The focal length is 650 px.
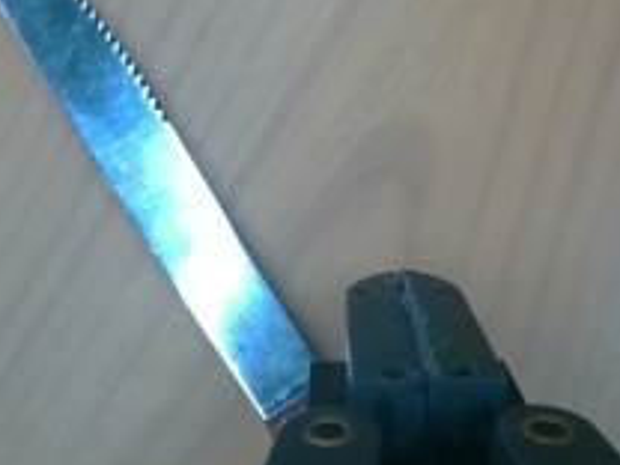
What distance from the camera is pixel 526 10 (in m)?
0.123

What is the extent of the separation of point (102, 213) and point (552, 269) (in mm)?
84

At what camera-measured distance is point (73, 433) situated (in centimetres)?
11.7

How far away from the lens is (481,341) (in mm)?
82

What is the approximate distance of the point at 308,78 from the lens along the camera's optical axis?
124 mm

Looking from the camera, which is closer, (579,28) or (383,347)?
(383,347)

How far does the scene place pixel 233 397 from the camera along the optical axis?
116 millimetres

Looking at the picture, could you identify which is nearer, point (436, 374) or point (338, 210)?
point (436, 374)

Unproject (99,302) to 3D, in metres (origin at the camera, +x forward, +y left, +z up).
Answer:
(0.121, 0.039, -0.013)

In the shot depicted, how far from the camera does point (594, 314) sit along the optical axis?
4.47 inches

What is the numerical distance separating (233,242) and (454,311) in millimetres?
47

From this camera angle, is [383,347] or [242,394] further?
[242,394]

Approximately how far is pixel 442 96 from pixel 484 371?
2.43 inches

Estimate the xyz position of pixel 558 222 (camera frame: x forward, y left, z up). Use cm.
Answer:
(11.6, -4.6, 0.2)

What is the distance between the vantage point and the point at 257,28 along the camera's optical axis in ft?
0.416

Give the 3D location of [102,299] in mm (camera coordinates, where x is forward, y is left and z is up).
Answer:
(121, 38, -13)

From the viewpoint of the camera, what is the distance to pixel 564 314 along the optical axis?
11.4cm

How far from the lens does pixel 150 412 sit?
11.7 cm

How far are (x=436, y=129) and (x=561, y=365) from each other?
0.049 metres

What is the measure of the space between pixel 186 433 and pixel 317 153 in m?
0.057
